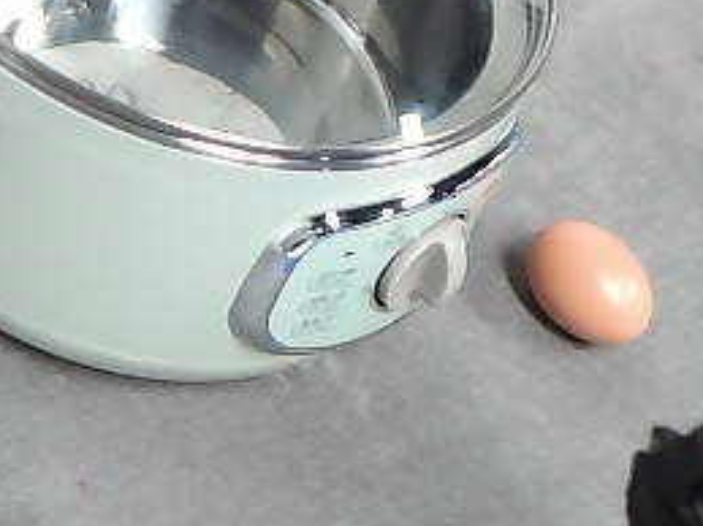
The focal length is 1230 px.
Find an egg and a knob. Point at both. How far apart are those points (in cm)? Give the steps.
Egg: pixel (590, 280), depth ≈ 50.4 cm
Knob: pixel (427, 272), depth ≈ 40.3 cm
Gap in the image plane ≈ 8.3 cm
Depth gap = 50.4 − 40.3 = 10.1 cm
Distance = √(gap in the image plane² + depth gap²) = √(8.3² + 10.1²) = 13.1 cm
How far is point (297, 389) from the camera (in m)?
0.47
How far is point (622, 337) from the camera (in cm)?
51.2
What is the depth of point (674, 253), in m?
0.57
